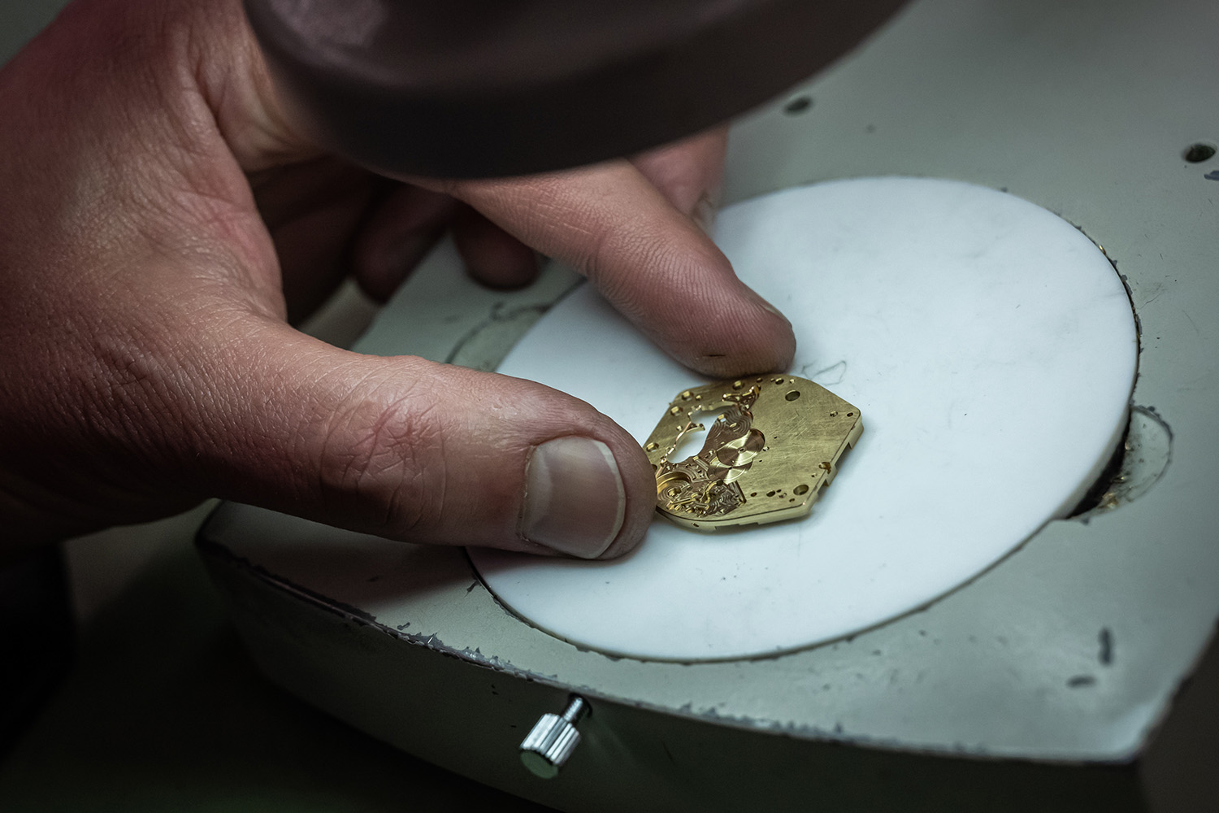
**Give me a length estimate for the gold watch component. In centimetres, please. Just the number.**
3.2

